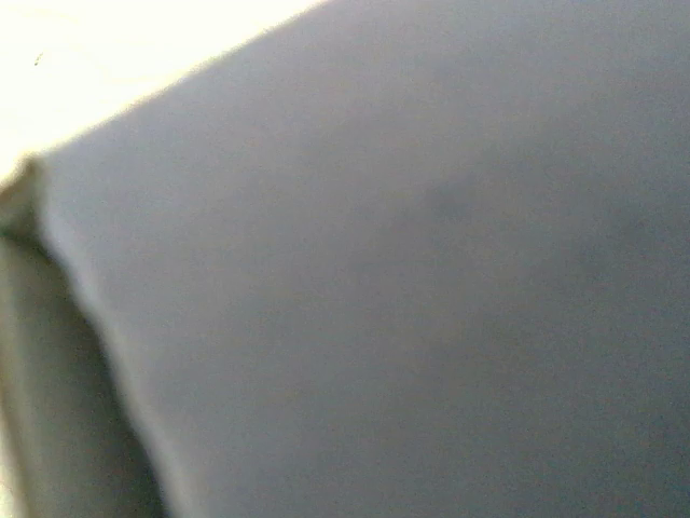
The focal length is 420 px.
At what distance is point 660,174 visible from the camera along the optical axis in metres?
0.157

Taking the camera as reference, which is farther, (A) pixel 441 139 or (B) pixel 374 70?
(B) pixel 374 70

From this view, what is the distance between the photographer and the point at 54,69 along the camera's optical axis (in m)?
0.222

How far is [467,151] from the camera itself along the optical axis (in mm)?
171

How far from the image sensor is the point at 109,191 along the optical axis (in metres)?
0.184

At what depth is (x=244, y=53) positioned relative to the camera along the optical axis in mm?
210

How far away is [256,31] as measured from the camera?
21.5 centimetres

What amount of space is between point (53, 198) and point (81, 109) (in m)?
0.051

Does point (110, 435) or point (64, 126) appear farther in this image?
point (64, 126)

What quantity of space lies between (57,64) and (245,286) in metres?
0.175

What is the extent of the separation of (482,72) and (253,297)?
0.139 metres

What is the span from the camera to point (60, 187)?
18.9cm

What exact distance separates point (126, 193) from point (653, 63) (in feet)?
0.761

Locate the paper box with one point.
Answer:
[410, 271]

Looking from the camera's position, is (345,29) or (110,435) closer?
(110,435)

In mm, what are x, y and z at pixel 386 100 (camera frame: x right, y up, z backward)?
(21, 70, -186)

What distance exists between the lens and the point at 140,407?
0.455ft

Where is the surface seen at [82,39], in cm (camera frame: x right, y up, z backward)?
(-14.0, 12.1, -22.9)
